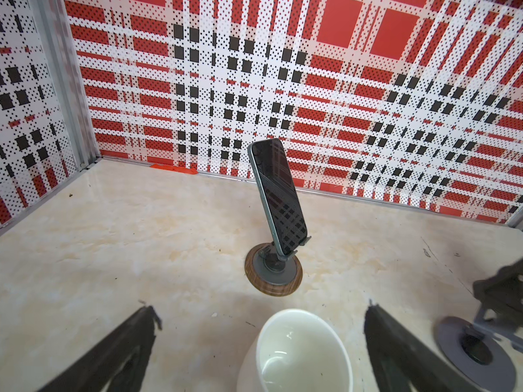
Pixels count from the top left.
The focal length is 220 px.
How much further along its pointing direction must the tool tip go to reach the level of the white ceramic cup at (297,358)? Use meters. Answer in a sentence. -> Ignoring sideways offset, the white ceramic cup at (297,358) is ahead of the fingertips along the gripper's axis by 0.072 m.
Compute the left/right, up/down and forward/back components of the move to the phone at (266,153), in the hand frame. Use meters. Answer in a sentence. -> In the end effector's own frame, reaching the phone at (266,153) takes a move of 0.012 m to the right, 0.001 m up and 0.223 m forward.
For alignment with the white ceramic cup at (297,358), is a rightward move of the end effector required? Answer yes or no. -> yes
